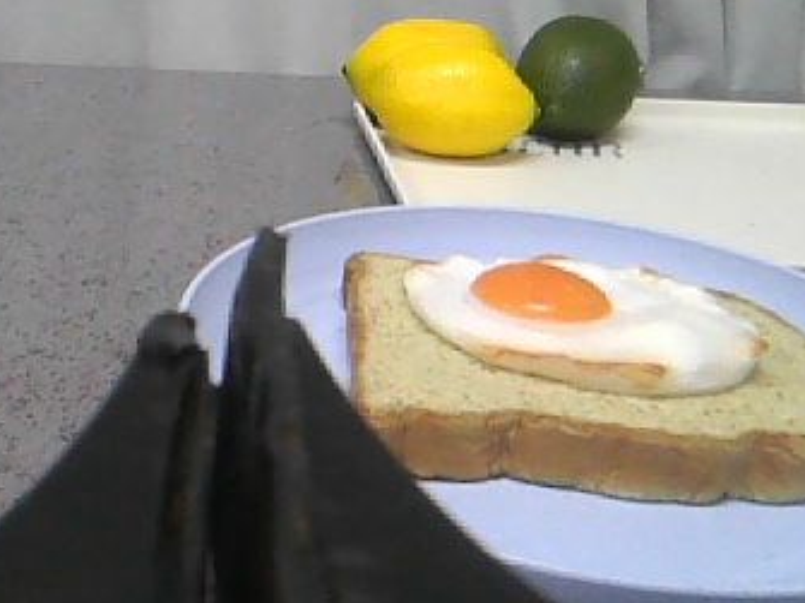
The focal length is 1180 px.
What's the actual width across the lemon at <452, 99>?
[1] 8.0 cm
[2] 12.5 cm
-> 1
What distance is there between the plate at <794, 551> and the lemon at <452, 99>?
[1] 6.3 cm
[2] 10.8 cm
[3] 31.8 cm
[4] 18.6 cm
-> 3
